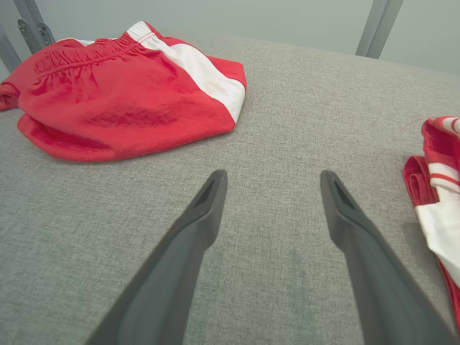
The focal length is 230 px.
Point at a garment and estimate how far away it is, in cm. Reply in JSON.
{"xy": [131, 96], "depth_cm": 16.9}
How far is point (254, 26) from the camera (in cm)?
64.7
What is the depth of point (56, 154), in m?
0.163
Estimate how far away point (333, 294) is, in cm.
13.2
